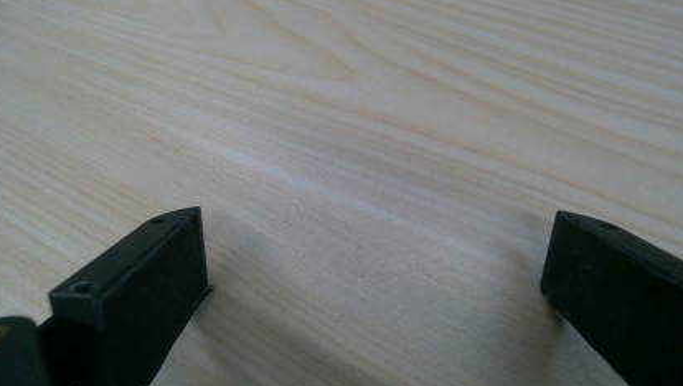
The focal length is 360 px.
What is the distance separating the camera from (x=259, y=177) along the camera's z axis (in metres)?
0.114

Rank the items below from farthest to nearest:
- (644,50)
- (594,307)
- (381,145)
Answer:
(644,50) > (381,145) > (594,307)

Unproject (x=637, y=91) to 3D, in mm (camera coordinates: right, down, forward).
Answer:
(110, -38, 133)

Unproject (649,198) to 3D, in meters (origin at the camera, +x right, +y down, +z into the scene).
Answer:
(0.097, 0.002, 0.113)

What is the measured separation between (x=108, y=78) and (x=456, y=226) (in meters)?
0.136

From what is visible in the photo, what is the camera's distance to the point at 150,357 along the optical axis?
61mm

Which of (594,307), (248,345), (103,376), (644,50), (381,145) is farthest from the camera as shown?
(644,50)

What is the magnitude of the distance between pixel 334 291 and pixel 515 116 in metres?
0.089

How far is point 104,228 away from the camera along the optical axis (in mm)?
106

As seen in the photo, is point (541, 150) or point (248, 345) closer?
point (248, 345)

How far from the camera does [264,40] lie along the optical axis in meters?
0.143

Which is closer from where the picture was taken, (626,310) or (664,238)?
(626,310)

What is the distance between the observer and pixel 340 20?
0.490 ft

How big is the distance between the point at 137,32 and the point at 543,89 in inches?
6.34

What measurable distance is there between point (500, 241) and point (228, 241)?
8.0 cm

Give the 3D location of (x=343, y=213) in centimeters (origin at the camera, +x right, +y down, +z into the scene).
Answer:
(0.1, 0.6, 10.9)

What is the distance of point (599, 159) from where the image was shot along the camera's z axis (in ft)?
0.392

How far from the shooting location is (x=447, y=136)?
123mm

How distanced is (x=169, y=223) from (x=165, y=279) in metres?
0.011

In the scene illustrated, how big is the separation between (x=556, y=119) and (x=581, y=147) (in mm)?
13

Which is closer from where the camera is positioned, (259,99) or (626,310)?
(626,310)

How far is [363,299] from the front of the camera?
9.8 centimetres

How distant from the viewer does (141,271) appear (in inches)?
2.35
